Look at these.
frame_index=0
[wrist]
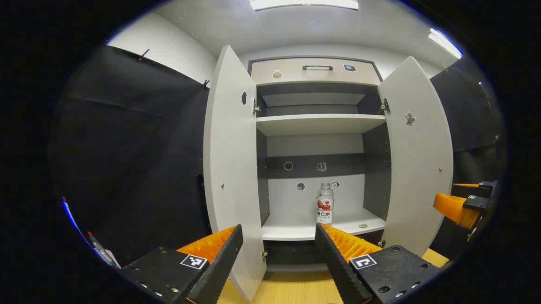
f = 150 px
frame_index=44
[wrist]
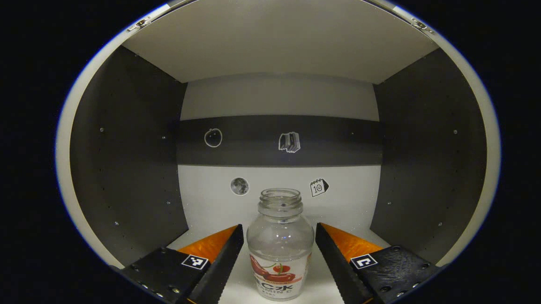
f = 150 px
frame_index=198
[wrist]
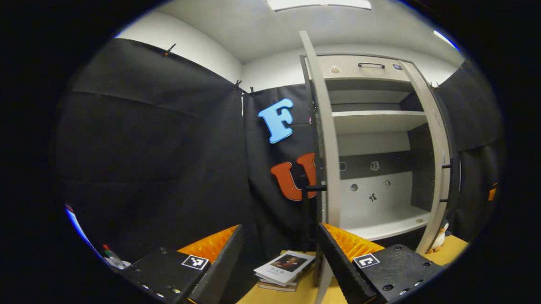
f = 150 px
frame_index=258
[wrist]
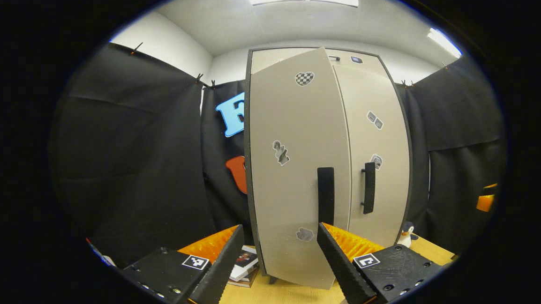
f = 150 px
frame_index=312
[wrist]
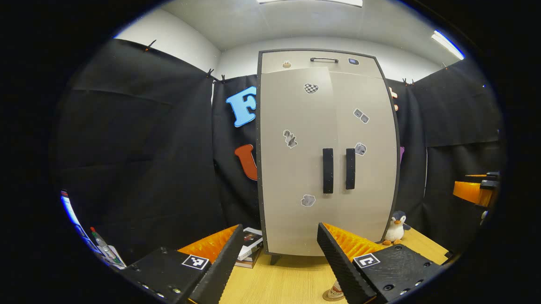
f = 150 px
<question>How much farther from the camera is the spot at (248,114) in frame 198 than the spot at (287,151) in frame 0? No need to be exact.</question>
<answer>0.44 meters.</answer>
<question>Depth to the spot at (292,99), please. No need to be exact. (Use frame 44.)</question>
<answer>Roughly 0.29 meters.</answer>
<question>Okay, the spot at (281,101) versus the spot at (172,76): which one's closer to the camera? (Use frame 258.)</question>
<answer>The spot at (281,101).</answer>
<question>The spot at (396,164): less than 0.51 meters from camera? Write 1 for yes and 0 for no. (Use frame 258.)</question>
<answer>1</answer>
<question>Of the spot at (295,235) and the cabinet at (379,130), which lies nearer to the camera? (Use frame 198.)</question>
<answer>The cabinet at (379,130).</answer>
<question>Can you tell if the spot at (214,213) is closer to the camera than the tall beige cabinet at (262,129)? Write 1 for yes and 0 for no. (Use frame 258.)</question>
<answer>0</answer>
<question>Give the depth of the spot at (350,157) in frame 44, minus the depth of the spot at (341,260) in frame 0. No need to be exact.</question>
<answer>0.22 meters.</answer>
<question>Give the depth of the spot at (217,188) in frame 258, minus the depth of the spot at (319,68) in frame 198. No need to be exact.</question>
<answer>0.86 meters.</answer>
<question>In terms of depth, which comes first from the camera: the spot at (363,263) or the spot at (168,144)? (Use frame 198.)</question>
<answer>The spot at (363,263).</answer>
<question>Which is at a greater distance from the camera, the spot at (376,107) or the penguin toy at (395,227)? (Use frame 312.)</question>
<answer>The penguin toy at (395,227).</answer>
